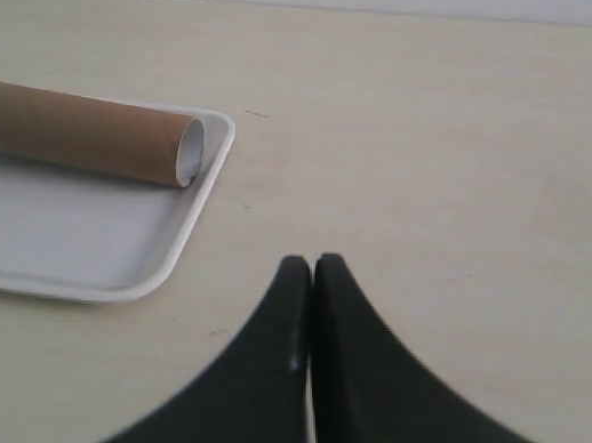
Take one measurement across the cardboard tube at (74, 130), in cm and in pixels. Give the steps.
True size ≈ 4.9 cm
Edge pixels: (68, 166), (80, 97)
Apparent size = sqrt((80 - 68)^2 + (166 - 97)^2) = 70 px
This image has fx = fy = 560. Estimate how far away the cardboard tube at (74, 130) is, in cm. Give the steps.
Distance from the camera = focal length * true size / apparent size = 560 * 4.9 / 70 = 39.2 cm
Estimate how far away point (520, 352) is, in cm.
30.2
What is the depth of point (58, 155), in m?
0.391
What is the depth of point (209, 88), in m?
0.519
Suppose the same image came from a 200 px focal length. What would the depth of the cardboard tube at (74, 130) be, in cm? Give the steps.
Distance from the camera = focal length * true size / apparent size = 200 * 4.9 / 70 = 14.0 cm
